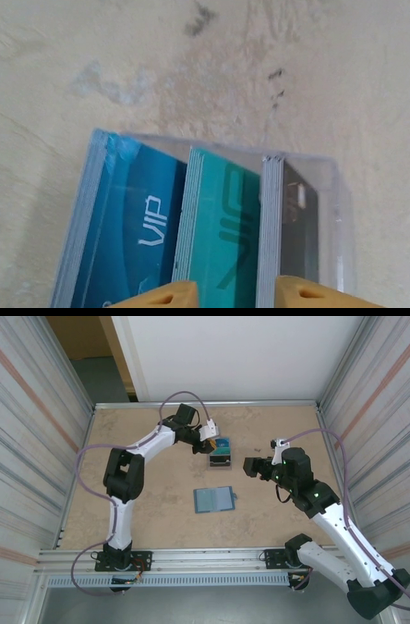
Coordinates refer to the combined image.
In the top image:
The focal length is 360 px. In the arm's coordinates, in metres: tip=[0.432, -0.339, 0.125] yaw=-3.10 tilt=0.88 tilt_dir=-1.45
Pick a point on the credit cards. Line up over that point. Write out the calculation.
Credit cards: pixel (225, 238)
Going straight down, the gripper lands at: (246, 304)
Offset right in the picture: about -0.009 m
Offset up in the picture: about 0.026 m
Picture right, in the arm's axes = (cos(yaw), sin(yaw)) = (cos(-3.10), sin(-3.10)) = (-0.999, -0.042)
Picture up, in the arm's axes = (-sin(yaw), cos(yaw)) = (0.042, -0.999)
Move = offset right * picture right + offset up * picture up = -0.009 * (-0.999, -0.042) + 0.026 * (0.042, -0.999) = (0.010, -0.026) m
Target = tip + move = (0.432, -0.339) + (0.010, -0.026) = (0.442, -0.365) m
Distance to move = sqrt(0.010^2 + (-0.026)^2) = 0.028 m
Lined up already (within 0.02 m)? 0.028 >= 0.02, so no
